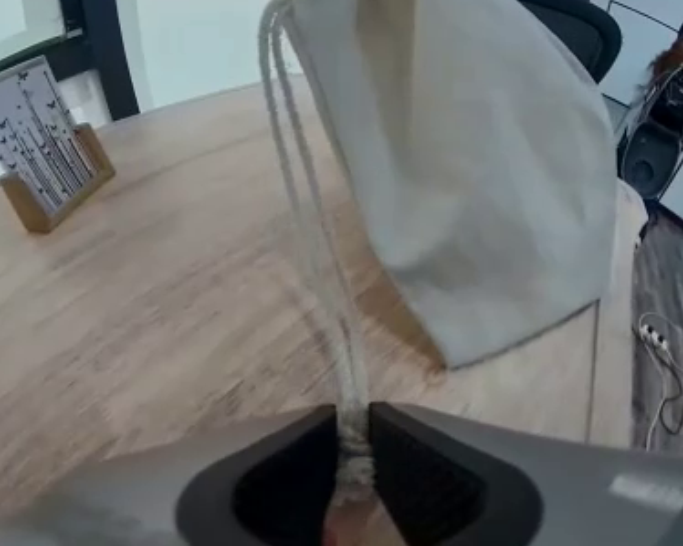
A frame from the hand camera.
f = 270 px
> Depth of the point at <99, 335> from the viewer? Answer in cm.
11.4
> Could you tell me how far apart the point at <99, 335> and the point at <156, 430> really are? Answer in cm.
6.5
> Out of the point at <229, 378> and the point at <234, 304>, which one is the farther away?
point at <234, 304>
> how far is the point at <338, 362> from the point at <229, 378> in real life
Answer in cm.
4.9
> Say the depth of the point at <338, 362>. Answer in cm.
12.5
